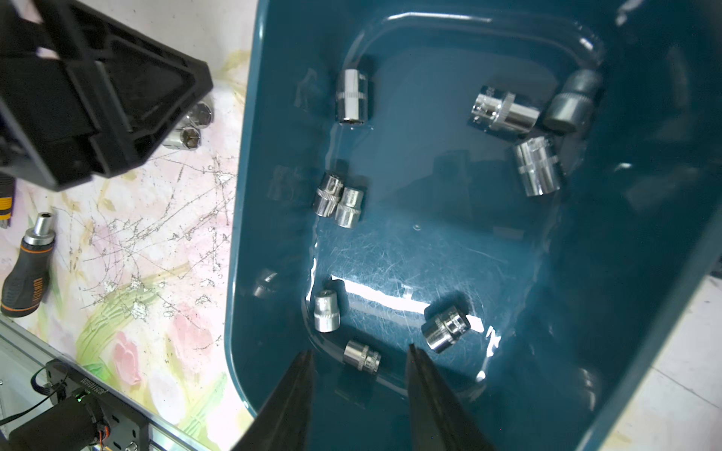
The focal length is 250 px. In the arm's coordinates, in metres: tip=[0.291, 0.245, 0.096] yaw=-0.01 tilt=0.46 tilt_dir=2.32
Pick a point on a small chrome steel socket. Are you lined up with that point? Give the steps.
Small chrome steel socket: at (442, 331)
Where the gripper would land: (397, 285)
Offset right in the image ≈ 0.029 m
Offset up in the image ≈ -0.020 m
Image right, in the arm's axes = (cos(yaw), sin(yaw)) = (cos(-0.01), sin(-0.01)) = (1.000, -0.010)
Image up, in the arm's axes = (-sin(yaw), cos(yaw)) = (0.010, 1.000)
Move = offset right × image right + offset up × image up = 0.029 × (1.000, -0.010) + (-0.020) × (0.010, 1.000) = (0.029, -0.020) m
New position = tip + move = (0.291, 0.245) + (0.029, -0.020) = (0.320, 0.225) m
Distance to move = √(0.029² + (-0.020)²) = 0.035 m
Lined up (within 0.02 m)? 0.035 ≥ 0.02, so no
